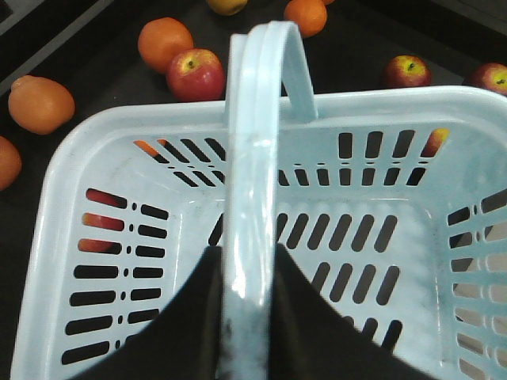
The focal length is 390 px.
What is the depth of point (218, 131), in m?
0.24
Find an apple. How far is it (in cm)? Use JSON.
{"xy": [405, 70], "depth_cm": 57.4}
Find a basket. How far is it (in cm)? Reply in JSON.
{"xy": [393, 229], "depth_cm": 31.0}
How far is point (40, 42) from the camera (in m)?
0.75
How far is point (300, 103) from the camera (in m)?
0.19
